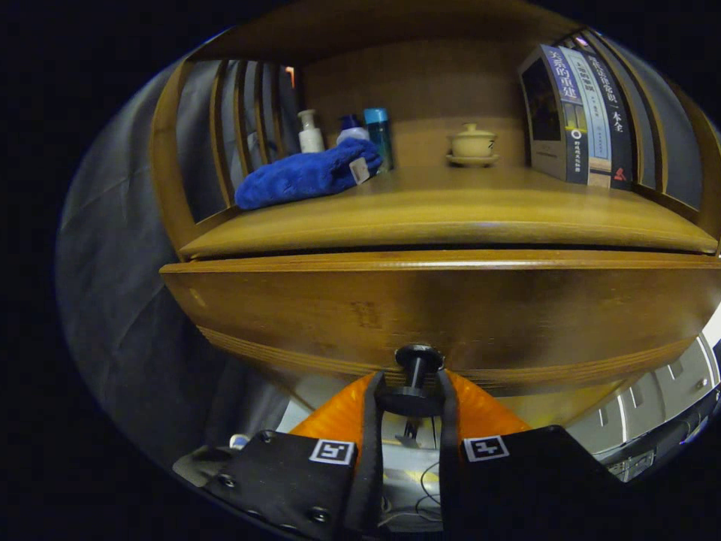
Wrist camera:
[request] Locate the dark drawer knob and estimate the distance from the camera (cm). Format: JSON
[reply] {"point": [417, 370], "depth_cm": 12}
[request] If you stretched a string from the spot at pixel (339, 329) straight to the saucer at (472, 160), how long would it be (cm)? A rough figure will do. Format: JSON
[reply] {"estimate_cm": 32}
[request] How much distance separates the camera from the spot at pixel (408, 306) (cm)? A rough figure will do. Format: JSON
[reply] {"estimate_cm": 11}
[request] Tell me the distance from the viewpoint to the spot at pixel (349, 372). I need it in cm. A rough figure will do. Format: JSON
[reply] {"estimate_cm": 16}
